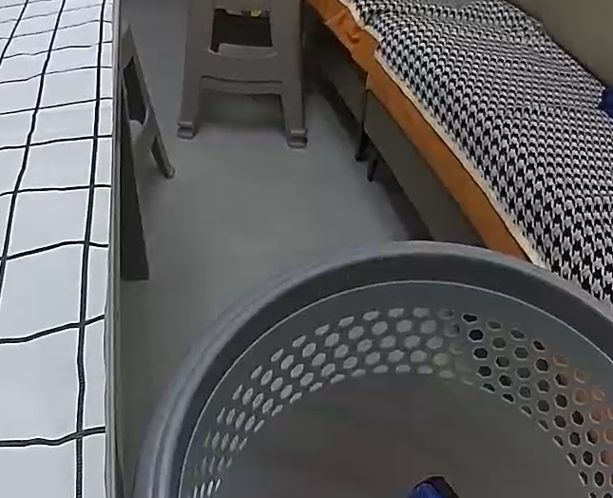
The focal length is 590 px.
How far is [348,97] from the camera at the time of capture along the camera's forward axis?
1560 mm

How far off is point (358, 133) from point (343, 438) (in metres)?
1.304

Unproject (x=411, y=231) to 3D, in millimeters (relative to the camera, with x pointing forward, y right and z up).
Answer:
(1430, 260, 46)

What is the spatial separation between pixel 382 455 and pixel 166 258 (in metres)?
0.974

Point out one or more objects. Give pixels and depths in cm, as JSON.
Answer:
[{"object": "grey stool", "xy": [246, 43], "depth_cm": 158.6}, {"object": "houndstooth cover", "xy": [603, 173], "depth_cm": 89.1}, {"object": "grey perforated basket", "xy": [440, 280], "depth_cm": 30.4}]

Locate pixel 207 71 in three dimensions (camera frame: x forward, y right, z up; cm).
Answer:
(158.1, -26.0, 50.3)

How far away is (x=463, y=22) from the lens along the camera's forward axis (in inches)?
52.51

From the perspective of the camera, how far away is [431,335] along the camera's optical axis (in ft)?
1.075

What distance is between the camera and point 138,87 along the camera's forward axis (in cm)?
129.2

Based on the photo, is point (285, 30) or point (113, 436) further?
point (285, 30)

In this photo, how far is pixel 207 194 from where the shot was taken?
1.465m

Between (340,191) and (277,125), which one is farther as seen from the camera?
(277,125)

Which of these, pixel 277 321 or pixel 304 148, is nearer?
pixel 277 321

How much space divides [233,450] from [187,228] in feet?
3.675

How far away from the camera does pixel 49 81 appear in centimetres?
35.7

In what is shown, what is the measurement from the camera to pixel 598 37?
1.237m

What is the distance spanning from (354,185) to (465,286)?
1.251m

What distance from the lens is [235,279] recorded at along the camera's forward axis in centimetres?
124.9
